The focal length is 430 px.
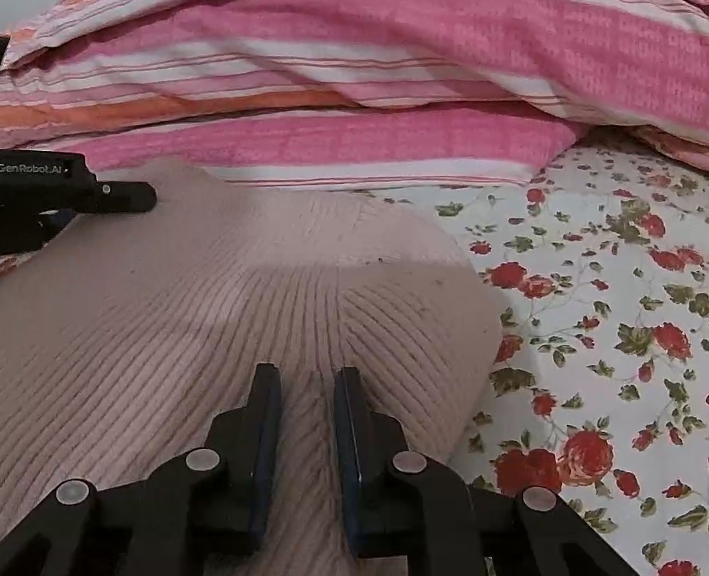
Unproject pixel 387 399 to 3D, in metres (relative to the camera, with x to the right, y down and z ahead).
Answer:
(0.009, 0.031, 0.115)

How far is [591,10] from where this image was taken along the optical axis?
206 millimetres

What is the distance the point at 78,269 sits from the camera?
171 mm

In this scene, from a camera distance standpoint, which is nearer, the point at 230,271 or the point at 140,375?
the point at 140,375

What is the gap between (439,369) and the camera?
0.12m

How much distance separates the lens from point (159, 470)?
0.07m

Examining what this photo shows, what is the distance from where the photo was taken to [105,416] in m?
0.10

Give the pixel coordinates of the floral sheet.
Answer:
[681,328]

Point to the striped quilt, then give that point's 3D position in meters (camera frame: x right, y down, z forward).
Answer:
[371, 80], at (0.015, -0.151, 0.286)

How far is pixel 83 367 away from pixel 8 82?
0.51 meters

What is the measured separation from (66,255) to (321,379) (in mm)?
158

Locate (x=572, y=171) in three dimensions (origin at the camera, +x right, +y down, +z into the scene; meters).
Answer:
(0.154, -0.079, 0.262)

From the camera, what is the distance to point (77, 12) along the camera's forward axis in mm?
292

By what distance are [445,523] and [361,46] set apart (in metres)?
0.29

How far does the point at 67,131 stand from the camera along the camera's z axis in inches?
15.24

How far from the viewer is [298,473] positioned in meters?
0.09

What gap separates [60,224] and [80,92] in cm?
23.3

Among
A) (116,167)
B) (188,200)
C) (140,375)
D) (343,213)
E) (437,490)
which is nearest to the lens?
(437,490)

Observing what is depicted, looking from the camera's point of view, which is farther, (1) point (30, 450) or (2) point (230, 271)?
(2) point (230, 271)
